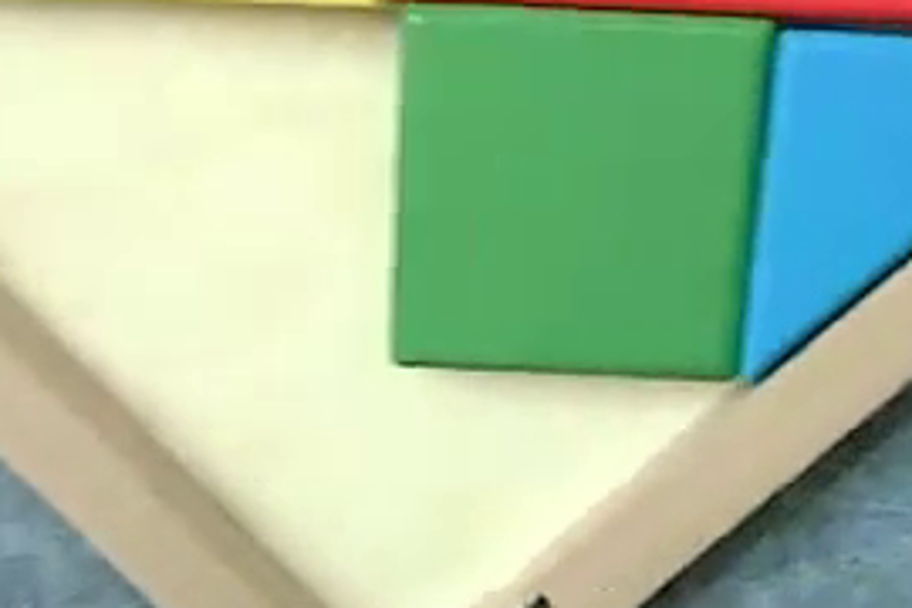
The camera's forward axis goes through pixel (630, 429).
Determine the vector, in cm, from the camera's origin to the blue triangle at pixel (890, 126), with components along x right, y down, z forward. (2.4, -2.9, 14.5)
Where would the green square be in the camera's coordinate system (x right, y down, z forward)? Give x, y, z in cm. (-0.5, -2.8, 14.6)
